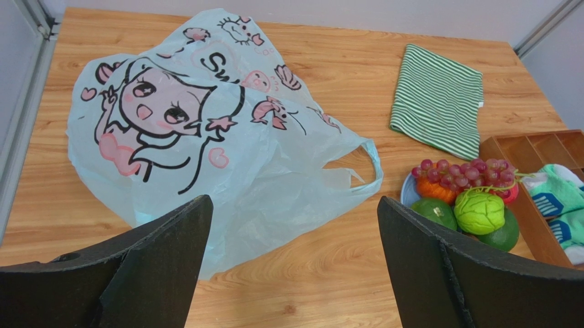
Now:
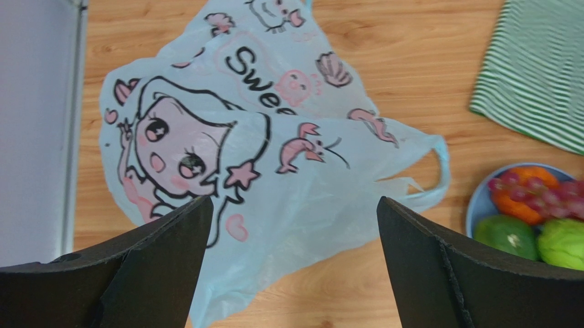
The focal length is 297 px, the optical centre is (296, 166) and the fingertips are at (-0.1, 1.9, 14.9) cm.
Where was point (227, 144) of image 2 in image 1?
[208, 101]
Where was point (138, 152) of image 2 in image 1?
[123, 108]
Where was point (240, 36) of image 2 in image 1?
[214, 43]
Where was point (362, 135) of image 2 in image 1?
[314, 119]
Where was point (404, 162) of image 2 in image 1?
[346, 144]
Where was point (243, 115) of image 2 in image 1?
[222, 83]
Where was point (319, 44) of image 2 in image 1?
[275, 58]
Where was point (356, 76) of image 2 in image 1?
[304, 85]
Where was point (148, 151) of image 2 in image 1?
[134, 104]
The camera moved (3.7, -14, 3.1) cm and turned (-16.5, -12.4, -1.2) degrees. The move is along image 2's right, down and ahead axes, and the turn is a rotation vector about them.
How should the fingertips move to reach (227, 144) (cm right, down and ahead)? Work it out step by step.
In image 1: (208, 101)
Lens distortion: small
Without the rotation = (208, 101) rotated by (16.5, 12.4, 1.2) degrees = (272, 6)
Disparity in y = 6 − 144 = -138 px
Pixels from centre = 6 − 166 = -160 px
Depth = (focal length × move down − pixels from centre × move ahead) ÷ disparity = (297 × (-14) − (-160) × 3.1) ÷ (-138) = (-4158 − (-496)) ÷ (-138) = -3662 ÷ (-138) = 26.5 cm
Right of the camera = (x − centre x) × depth ÷ focal length = (227 − 296) × 26.5 ÷ 297 = -6.2 cm
Down from the camera = (y − centre y) × depth ÷ focal length = (144 − 166) × 26.5 ÷ 297 = -2.0 cm
From the fingertips = (right, down, depth) − fingertips = (-6.2, -2.0, 26.5) − (-0.1, 1.9, 14.9) = (-6.1, -3.9, 11.6) cm
Between the fingers? no
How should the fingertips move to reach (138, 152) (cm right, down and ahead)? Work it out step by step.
In image 1: (123, 108)
Lens distortion: small
Without the rotation = (123, 108) rotated by (16.5, 12.4, 1.2) degrees = (190, 19)
Disparity in y = 19 − 152 = -133 px
Pixels from centre = 19 − 166 = -147 px
Depth = (focal length × move down − pixels from centre × move ahead) ÷ disparity = (297 × (-14) − (-147) × 3.1) ÷ (-133) = (-4158 − (-455.7)) ÷ (-133) = -3702.3 ÷ (-133) = 27.8 cm
Right of the camera = (x − centre x) × depth ÷ focal length = (138 − 296) × 27.8 ÷ 297 = -14.8 cm
Down from the camera = (y − centre y) × depth ÷ focal length = (152 − 166) × 27.8 ÷ 297 = -1.3 cm
From the fingertips = (right, down, depth) − fingertips = (-14.8, -1.3, 27.8) − (-0.1, 1.9, 14.9) = (-14.7, -3.2, 12.9) cm
Between the fingers? no
